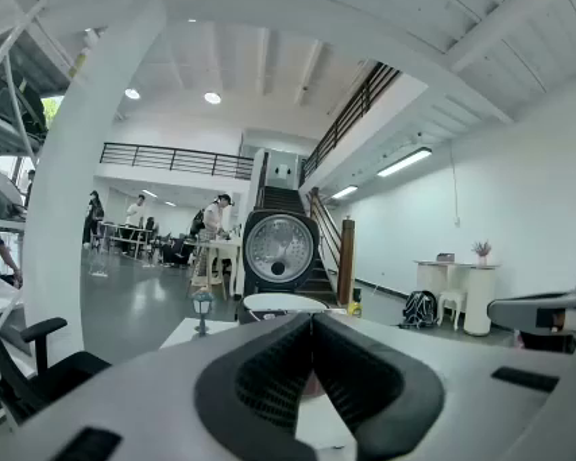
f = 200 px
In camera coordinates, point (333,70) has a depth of 441 centimetres.
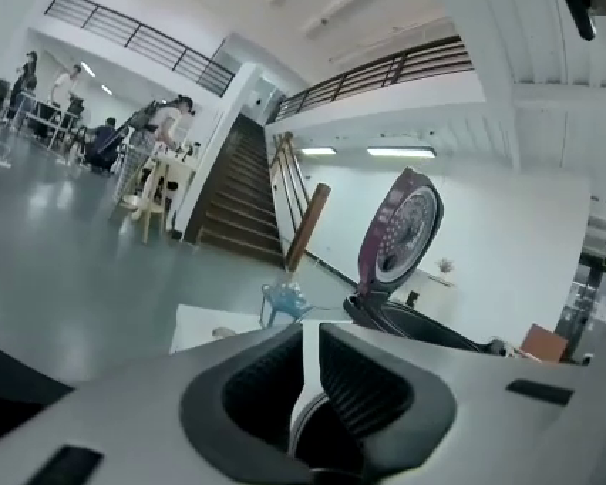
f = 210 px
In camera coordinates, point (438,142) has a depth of 261 centimetres.
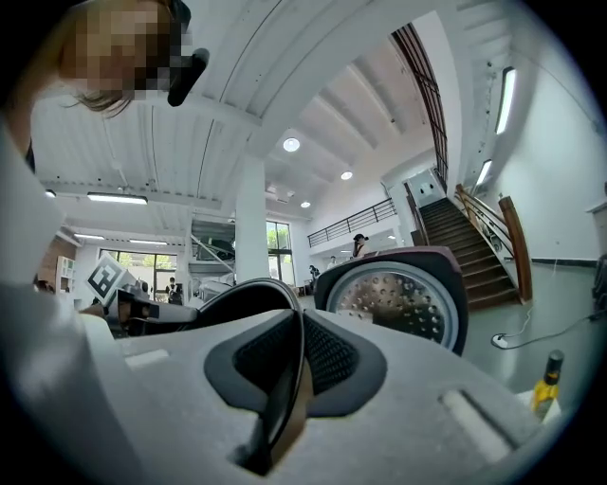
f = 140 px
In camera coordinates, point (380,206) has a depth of 529 centimetres.
